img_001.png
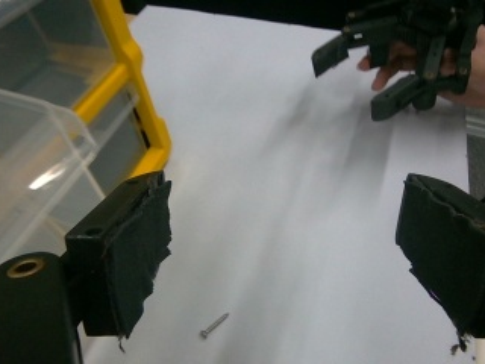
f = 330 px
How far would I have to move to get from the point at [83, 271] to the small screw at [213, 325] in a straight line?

~0.205 m.

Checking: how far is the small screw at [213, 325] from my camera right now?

~0.251 m.

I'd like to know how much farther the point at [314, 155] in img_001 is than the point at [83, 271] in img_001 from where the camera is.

~0.281 m.

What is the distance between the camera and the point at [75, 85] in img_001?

~0.221 m.

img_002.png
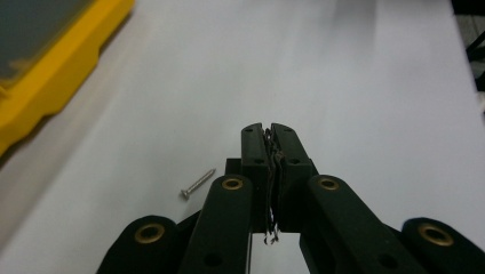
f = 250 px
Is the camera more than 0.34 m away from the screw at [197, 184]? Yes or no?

No.

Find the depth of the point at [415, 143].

~0.173 m.

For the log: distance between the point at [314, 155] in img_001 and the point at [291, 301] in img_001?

~0.156 m.

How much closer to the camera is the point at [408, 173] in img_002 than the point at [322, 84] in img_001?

0.256 m.

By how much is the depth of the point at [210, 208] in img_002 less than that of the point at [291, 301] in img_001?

0.199 m.

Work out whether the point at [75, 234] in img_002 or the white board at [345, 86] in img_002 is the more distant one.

The white board at [345, 86] in img_002.

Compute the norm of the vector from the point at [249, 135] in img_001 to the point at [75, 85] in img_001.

~0.191 m.

